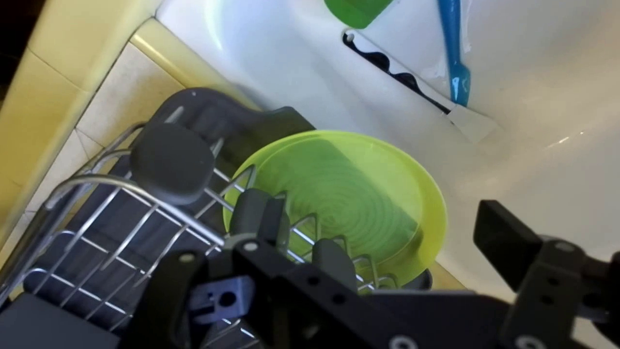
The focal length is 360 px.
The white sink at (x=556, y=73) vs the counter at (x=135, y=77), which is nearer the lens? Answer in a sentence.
Of the counter at (x=135, y=77) and the white sink at (x=556, y=73), the one nearer the lens is the counter.
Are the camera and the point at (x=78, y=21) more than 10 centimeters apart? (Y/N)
Y
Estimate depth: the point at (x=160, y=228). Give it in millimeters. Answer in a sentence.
The distance from the camera to the point at (x=160, y=228) is 323 millimeters.
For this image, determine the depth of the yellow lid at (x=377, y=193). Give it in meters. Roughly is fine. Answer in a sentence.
From the viewpoint of this photo, the yellow lid at (x=377, y=193) is 0.29 meters away.
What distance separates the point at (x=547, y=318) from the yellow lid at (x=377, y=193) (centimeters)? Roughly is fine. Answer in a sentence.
The yellow lid at (x=377, y=193) lies at a distance from the point at (x=547, y=318) of about 22 centimeters.
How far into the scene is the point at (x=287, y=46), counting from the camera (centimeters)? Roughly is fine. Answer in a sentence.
The z-distance from the camera to the point at (x=287, y=46) is 42 centimeters.
